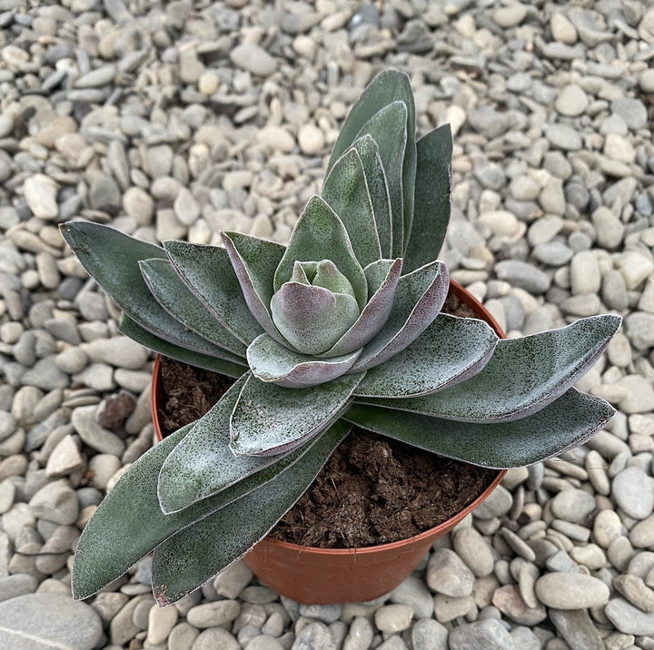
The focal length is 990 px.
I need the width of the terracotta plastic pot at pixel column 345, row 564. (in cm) 11.0 centimeters.
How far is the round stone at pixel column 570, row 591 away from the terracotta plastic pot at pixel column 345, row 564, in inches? 3.8 inches.
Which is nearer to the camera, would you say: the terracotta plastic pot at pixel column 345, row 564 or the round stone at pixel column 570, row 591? The terracotta plastic pot.
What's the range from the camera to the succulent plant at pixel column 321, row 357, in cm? 29.1 centimeters.
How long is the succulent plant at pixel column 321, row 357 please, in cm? 16.7 centimeters.
